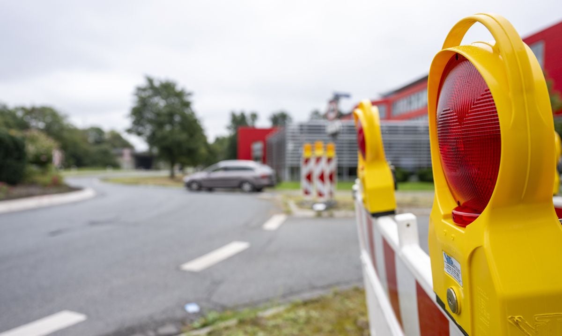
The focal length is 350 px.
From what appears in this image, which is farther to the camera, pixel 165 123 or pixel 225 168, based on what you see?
pixel 165 123

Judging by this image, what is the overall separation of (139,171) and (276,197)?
46.1 meters

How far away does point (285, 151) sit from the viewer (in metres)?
21.7

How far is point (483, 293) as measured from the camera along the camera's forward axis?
0.60 meters

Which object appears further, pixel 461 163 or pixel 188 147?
pixel 188 147

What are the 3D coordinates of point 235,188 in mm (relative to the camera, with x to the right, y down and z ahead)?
(-2281, 1018, 17516)

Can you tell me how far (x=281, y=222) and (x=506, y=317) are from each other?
7.14m

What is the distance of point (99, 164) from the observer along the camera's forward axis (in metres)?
70.7

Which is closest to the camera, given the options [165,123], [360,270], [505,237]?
[505,237]

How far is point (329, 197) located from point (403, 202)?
6606 mm

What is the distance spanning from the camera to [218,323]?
2.89 metres

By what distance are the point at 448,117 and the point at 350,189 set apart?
13486 millimetres

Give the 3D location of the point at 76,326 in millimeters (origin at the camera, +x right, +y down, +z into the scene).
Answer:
(-1686, 1304, 2885)

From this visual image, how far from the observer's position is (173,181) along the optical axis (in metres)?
27.1

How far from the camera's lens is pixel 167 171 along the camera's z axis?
203 ft

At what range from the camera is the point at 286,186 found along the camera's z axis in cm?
1808

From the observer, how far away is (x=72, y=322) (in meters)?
2.95

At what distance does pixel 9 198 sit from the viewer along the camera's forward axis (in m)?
10.6

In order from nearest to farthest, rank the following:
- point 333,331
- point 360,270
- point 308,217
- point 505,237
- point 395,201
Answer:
point 505,237
point 395,201
point 333,331
point 360,270
point 308,217

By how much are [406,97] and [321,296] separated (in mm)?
2476

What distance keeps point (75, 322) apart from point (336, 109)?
260 inches

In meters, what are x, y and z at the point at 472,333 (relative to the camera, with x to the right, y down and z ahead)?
(0.36, 0.31, 0.66)

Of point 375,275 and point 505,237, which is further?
point 375,275
